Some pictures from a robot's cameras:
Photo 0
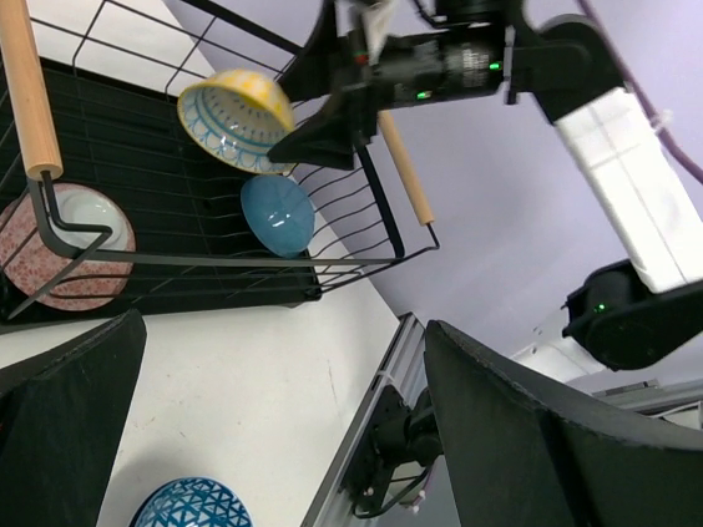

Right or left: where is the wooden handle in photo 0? left
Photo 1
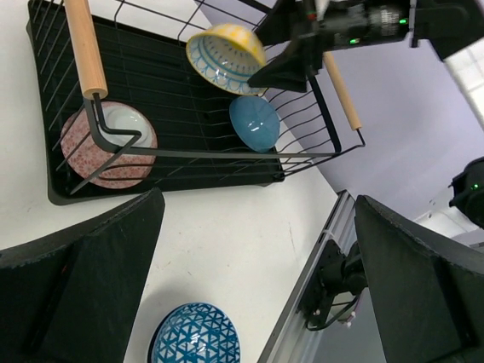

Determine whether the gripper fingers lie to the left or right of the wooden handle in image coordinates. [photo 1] right
